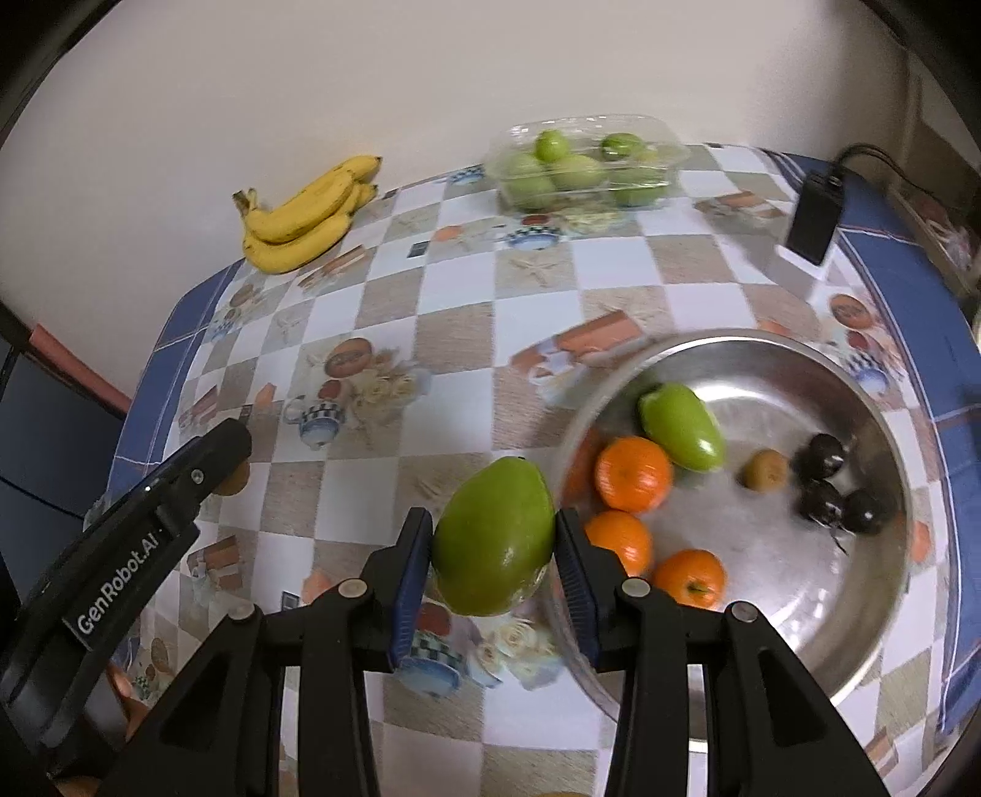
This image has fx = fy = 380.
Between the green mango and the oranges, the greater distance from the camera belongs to the oranges.
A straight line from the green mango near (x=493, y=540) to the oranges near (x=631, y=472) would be 10.1 cm long.
